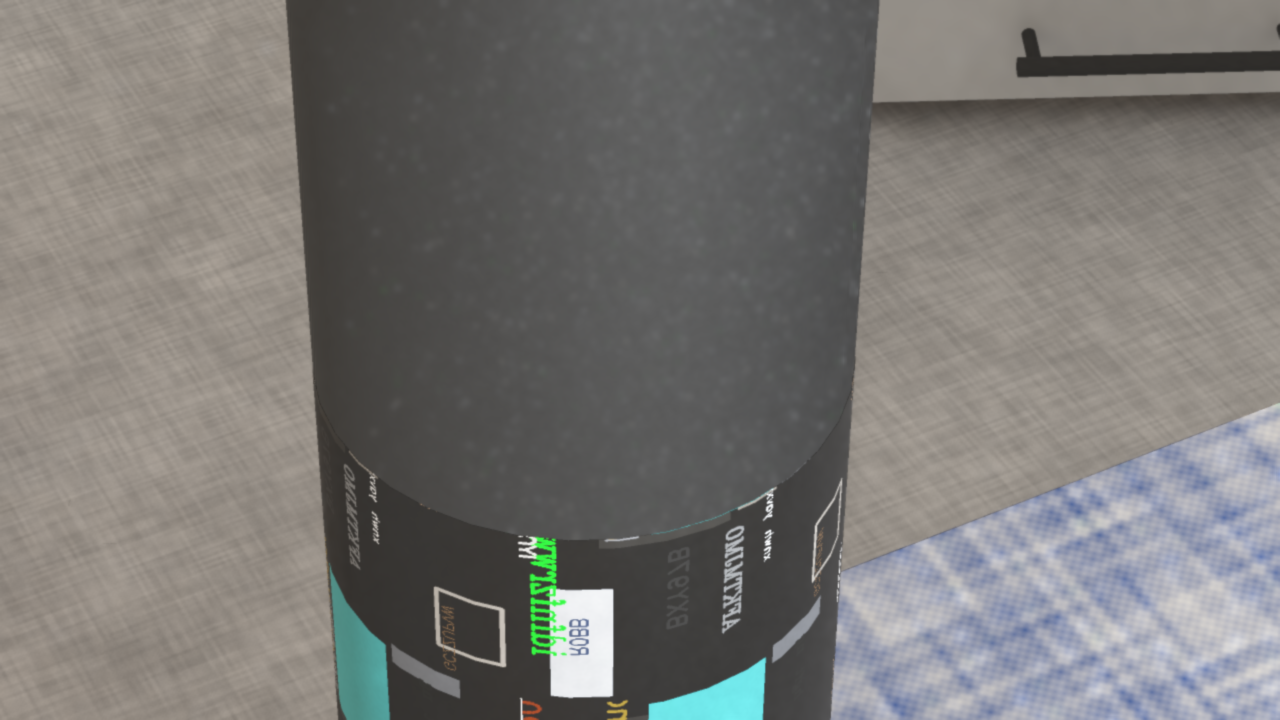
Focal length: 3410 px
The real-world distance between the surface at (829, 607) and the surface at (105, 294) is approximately 1.263 m.
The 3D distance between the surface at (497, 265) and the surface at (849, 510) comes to 1.201 m.
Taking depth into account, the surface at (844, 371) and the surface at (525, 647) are 0.067 m apart.
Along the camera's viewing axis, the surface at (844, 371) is 0.537 m out.
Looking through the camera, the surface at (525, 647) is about 0.538 m away.
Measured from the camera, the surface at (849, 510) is 1.678 m away.
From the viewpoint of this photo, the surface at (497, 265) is 0.486 m away.
